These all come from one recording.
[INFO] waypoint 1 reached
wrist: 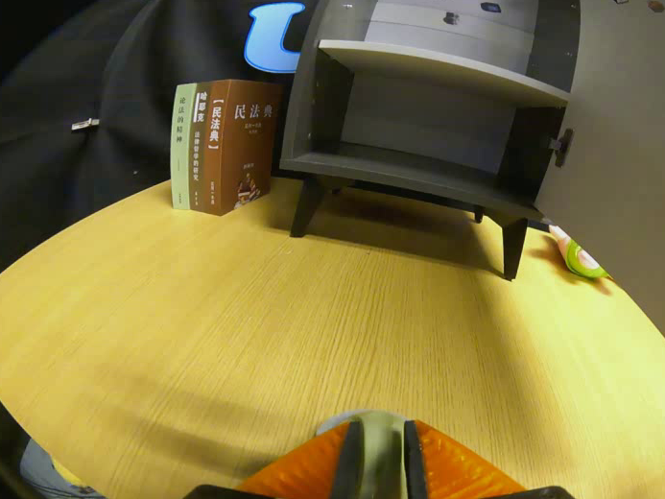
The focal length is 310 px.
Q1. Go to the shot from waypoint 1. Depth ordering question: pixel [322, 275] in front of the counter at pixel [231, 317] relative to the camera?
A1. no

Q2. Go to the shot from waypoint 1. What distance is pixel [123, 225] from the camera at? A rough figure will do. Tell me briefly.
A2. 44 centimeters from the camera.

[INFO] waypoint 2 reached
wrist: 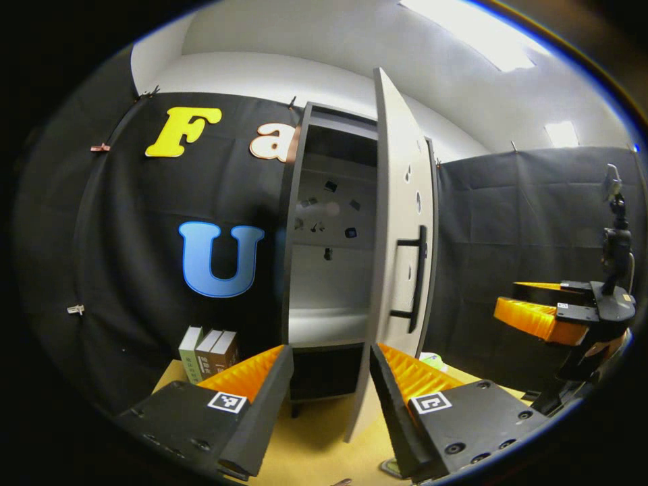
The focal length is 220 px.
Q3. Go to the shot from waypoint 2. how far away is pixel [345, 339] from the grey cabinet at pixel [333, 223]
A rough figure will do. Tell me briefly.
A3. Around 45 centimeters, point to point.

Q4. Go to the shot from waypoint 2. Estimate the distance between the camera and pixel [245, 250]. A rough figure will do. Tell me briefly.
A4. 80 centimeters, roughly.

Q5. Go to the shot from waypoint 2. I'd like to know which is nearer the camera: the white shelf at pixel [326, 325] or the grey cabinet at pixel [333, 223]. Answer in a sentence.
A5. The white shelf is closest.

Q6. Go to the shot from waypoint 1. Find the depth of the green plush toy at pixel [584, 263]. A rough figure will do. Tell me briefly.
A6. Close to 40 centimeters.

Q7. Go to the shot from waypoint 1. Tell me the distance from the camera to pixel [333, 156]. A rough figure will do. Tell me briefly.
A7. Somewhere near 43 centimeters.

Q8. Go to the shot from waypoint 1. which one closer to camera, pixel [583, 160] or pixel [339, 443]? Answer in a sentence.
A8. The nearer one is pixel [339, 443].

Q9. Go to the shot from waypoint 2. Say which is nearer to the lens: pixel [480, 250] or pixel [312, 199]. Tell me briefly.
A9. Closer: pixel [312, 199]

